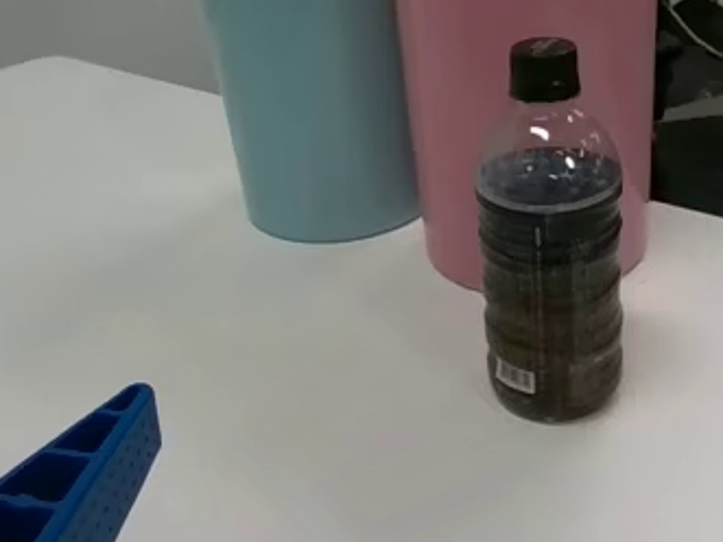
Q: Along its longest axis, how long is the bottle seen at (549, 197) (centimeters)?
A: 18.5 cm
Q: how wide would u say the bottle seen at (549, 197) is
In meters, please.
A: 0.063 m
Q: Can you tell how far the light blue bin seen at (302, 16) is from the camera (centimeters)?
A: 53.3 cm
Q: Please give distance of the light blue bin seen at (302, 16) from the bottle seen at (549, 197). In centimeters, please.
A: 23.5 cm
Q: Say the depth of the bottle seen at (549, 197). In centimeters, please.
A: 37.5 cm
